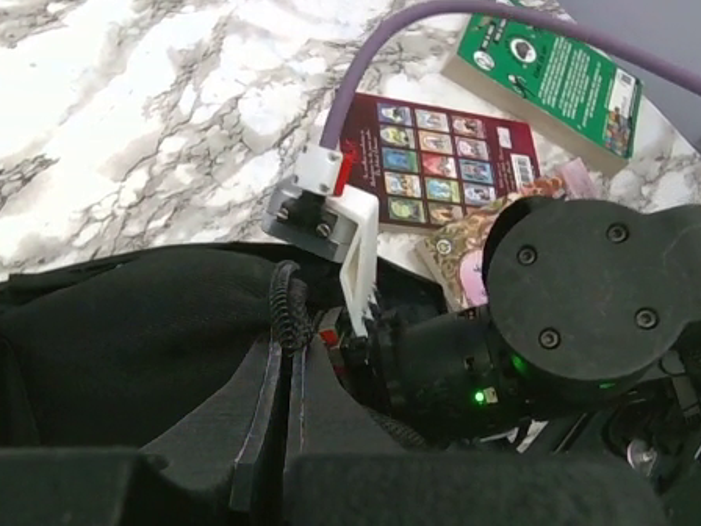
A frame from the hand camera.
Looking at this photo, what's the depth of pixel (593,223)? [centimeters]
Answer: approximately 18.8 cm
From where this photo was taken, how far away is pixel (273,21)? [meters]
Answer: approximately 0.538 m
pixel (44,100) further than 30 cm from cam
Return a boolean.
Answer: true
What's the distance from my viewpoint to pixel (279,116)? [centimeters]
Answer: approximately 50.1 cm
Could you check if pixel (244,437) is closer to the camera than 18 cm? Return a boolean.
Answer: true
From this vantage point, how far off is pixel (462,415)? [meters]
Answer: approximately 0.244 m
